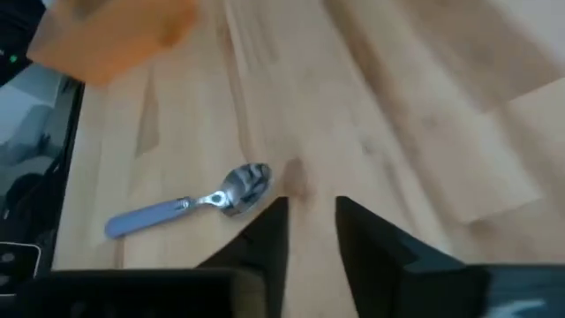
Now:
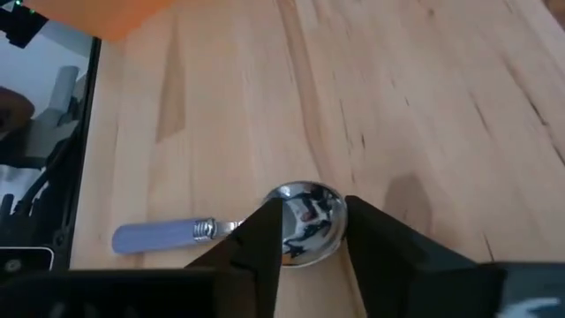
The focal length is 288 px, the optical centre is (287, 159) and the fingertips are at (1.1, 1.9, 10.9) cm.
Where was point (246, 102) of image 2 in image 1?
[203, 122]
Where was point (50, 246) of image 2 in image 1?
[37, 244]
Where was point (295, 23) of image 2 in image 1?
[235, 73]
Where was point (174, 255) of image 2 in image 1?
[149, 234]
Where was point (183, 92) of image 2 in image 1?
[158, 119]
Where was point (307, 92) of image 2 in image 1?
[241, 114]
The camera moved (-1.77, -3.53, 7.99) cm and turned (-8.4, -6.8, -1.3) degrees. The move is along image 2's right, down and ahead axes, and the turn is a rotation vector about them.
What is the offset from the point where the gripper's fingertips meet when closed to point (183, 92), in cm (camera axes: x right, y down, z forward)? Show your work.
Match in image 1: (158, 119)
Lens distortion: small
Corrected for the turn = (158, 119) rotated by (8.4, 6.8, 1.3) degrees = (195, 75)
Shift in y = 75 - 92 = -17 px
Pixels from centre = 75 - 159 = -84 px
Depth = (focal length * move down - pixels from centre * move ahead) / shift = (288 * (-3.53) - (-84) * 7.99) / (-17) = (-1016.64 - (-671.16)) / (-17) = -345.48 / (-17) = 20.3 cm
Right of the camera = (x - centre x) * depth / focal length = (183 - 287) * 20.3 / 288 = -7.3 cm
Down from the camera = (y - centre y) * depth / focal length = (92 - 159) * 20.3 / 288 = -4.7 cm
Offset = (right, down, depth) - fingertips = (-7.3, -4.7, 20.3) - (1.1, 1.9, 10.9) = (-8.4, -6.6, 9.4) cm
Between the fingers? no
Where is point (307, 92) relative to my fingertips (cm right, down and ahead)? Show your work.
Match in image 1: (241, 114)
Lens distortion: small
Corrected for the turn = (241, 114) rotated by (8.4, 6.8, 1.3) degrees = (276, 69)
Shift in x = 276 - 307 = -31 px
Pixels from centre = 276 - 287 = -11 px
Depth = (focal length * move right - pixels from centre * move ahead) / shift = (288 * (-1.77) - (-11) * 7.99) / (-31) = (-509.76 - (-87.89)) / (-31) = -421.87 / (-31) = 13.6 cm
Right of the camera = (x - centre x) * depth / focal length = (307 - 287) * 13.6 / 288 = 0.9 cm
Down from the camera = (y - centre y) * depth / focal length = (92 - 159) * 13.6 / 288 = -3.2 cm
Offset = (right, down, depth) - fingertips = (0.9, -3.2, 13.6) - (1.1, 1.9, 10.9) = (-0.2, -5.1, 2.7) cm
Between the fingers? no
